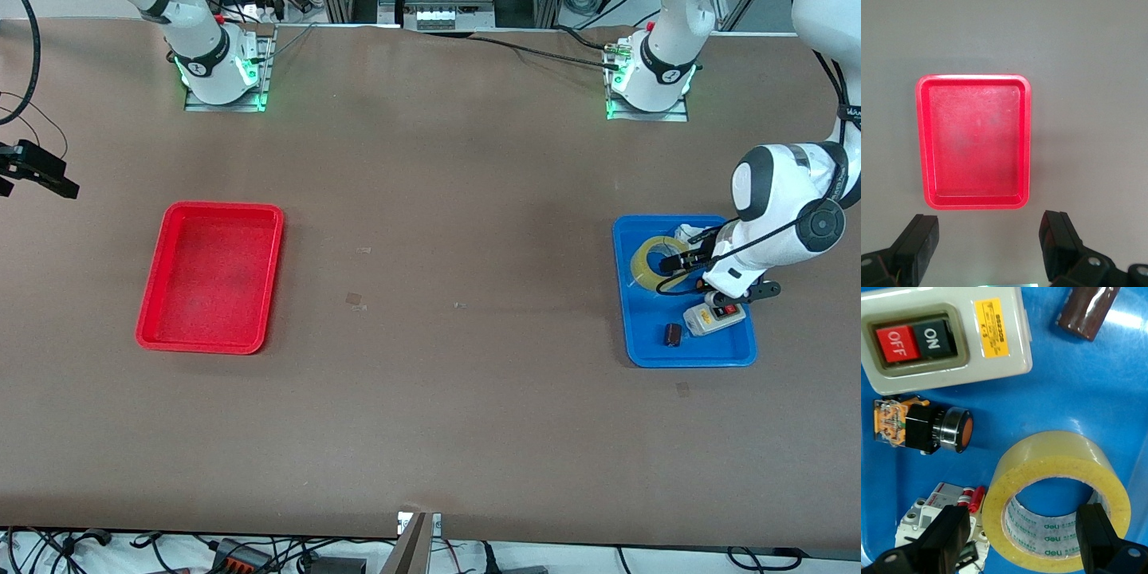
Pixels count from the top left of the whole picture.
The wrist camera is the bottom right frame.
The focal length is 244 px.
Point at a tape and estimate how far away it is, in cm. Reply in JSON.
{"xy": [1057, 500], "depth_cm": 23.7}
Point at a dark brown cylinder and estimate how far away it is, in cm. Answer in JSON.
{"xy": [1090, 305], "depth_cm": 15.4}
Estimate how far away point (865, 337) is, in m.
0.134
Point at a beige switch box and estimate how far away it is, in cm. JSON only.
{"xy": [936, 332], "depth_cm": 13.2}
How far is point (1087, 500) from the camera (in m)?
0.236
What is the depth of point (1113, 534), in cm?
11.4
